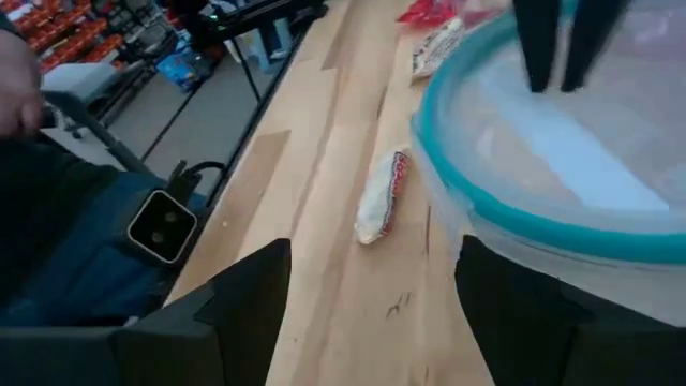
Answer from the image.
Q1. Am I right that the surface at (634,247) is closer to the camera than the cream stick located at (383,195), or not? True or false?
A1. true

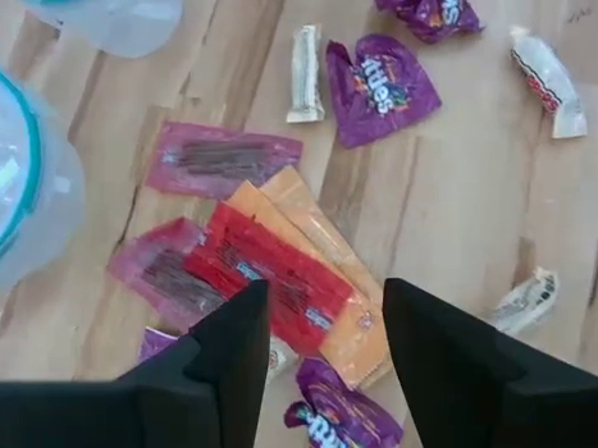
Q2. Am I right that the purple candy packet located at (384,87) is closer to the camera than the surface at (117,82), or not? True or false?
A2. true

